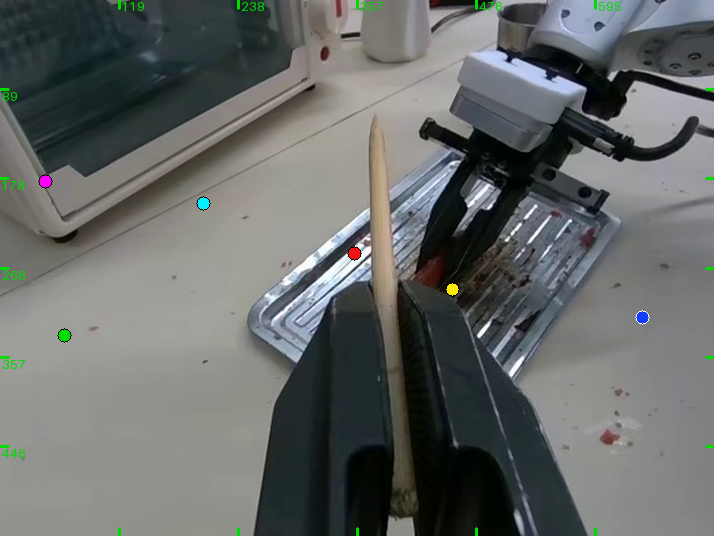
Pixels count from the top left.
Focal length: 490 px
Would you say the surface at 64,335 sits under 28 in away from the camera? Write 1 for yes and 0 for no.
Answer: 1
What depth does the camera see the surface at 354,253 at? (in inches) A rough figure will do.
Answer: 13 in
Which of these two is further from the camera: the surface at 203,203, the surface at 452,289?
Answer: The surface at 203,203
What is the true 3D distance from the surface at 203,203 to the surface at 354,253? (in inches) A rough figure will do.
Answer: 6 in
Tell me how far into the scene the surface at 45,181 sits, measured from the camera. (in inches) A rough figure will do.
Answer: 12 in
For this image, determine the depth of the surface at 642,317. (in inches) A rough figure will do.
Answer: 11 in
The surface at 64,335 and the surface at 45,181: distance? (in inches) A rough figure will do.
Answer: 4 in
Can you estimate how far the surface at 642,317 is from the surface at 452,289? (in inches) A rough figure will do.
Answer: 4 in
